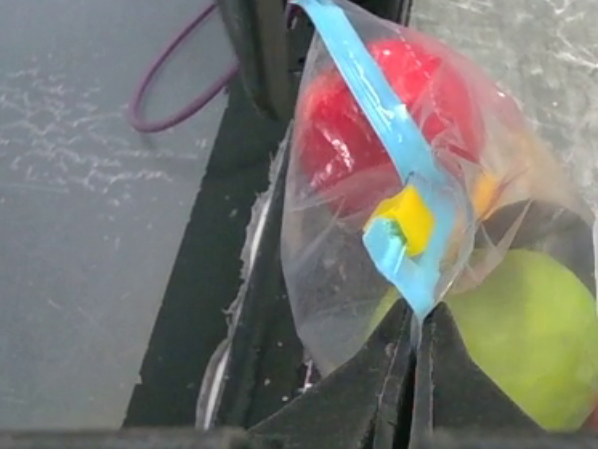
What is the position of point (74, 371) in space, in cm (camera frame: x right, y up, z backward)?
(-13.4, -9.1, -46.4)

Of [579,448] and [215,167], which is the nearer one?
[579,448]

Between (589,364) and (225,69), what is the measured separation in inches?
17.35

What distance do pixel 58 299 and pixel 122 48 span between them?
0.23 metres

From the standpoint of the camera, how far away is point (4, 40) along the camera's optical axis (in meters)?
0.68

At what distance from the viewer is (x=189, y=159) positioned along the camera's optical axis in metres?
0.53

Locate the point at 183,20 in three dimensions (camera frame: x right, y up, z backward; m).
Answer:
(-0.094, 0.173, -0.623)

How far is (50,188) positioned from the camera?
0.56 meters

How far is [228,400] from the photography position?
42.0cm

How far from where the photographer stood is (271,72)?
5.29 inches

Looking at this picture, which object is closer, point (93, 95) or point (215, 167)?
point (215, 167)

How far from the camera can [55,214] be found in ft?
1.78

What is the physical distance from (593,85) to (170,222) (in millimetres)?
310

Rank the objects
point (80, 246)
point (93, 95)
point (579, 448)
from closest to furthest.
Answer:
point (579, 448), point (80, 246), point (93, 95)

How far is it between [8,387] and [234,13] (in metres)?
0.41

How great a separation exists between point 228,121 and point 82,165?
114mm

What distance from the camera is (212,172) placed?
0.52 m

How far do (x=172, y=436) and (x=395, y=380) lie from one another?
66 millimetres

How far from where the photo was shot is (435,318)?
129mm

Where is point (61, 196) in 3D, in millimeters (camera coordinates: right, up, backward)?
(-167, 20, -551)

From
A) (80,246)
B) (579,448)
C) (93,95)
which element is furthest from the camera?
(93,95)

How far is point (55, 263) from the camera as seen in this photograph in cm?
51.7

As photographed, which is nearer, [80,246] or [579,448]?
[579,448]
